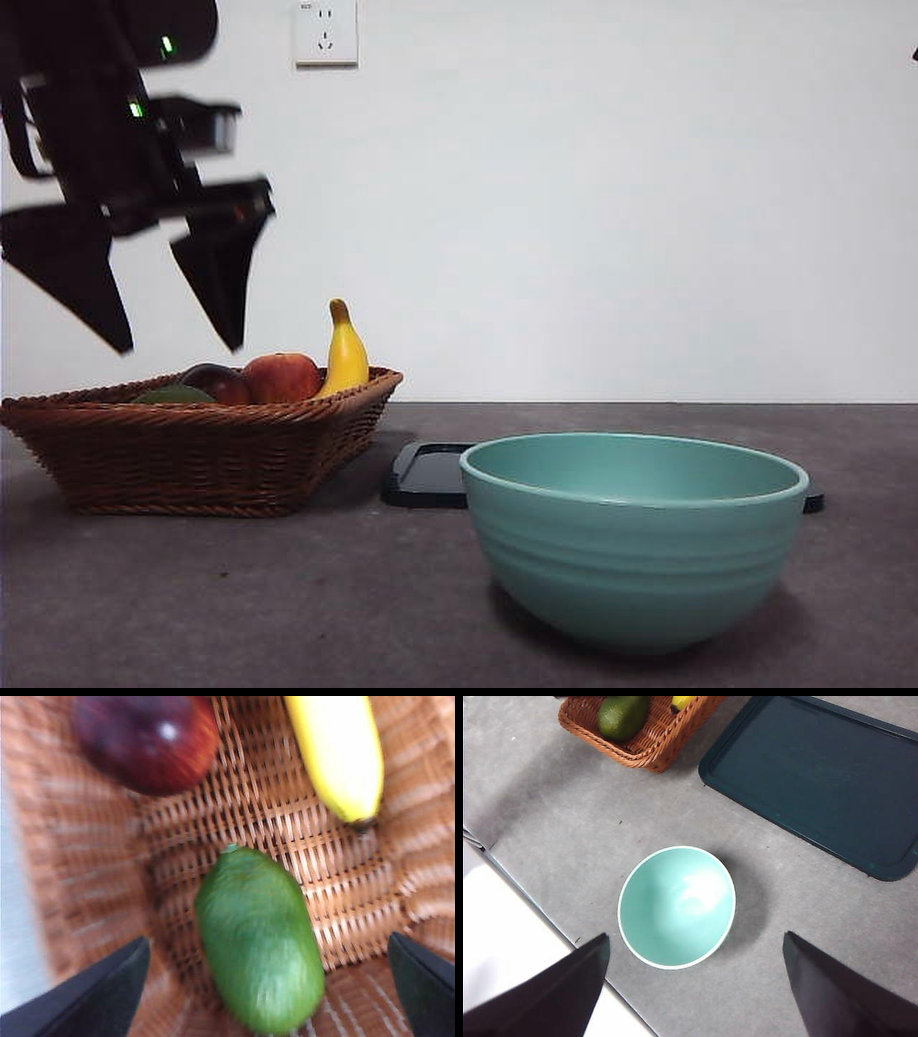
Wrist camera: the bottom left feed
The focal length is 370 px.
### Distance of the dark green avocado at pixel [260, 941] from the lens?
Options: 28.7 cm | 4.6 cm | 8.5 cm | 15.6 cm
15.6 cm

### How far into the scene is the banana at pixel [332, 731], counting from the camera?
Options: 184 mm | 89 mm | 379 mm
184 mm

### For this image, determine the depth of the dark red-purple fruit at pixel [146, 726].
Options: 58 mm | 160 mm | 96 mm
160 mm

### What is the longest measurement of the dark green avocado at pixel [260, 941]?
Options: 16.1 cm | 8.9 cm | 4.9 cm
8.9 cm

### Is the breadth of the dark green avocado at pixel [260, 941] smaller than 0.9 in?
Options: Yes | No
No

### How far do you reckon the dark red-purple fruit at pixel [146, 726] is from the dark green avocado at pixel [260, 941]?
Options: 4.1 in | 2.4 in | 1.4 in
4.1 in

